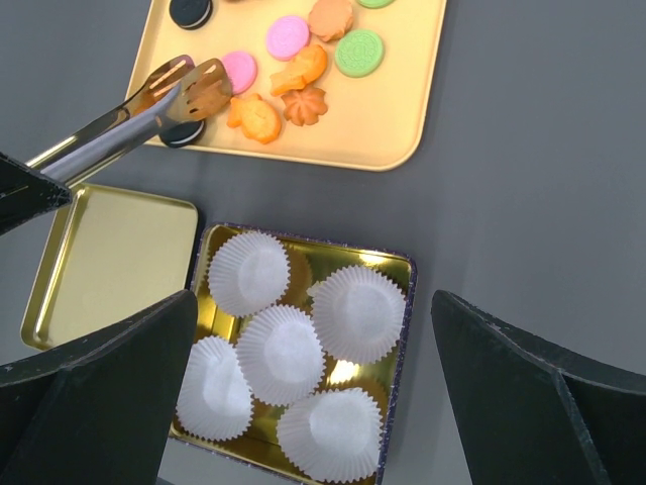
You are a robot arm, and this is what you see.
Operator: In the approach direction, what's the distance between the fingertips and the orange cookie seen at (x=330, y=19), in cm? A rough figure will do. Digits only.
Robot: 31
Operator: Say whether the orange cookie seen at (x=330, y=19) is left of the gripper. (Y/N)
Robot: N
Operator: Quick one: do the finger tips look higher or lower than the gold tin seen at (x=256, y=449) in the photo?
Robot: higher
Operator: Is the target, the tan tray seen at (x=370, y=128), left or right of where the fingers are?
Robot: right
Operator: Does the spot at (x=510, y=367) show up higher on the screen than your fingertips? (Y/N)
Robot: N
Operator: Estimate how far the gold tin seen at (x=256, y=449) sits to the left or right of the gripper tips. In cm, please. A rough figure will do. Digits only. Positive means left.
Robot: 5
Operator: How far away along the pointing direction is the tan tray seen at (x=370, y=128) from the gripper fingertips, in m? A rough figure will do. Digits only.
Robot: 0.22
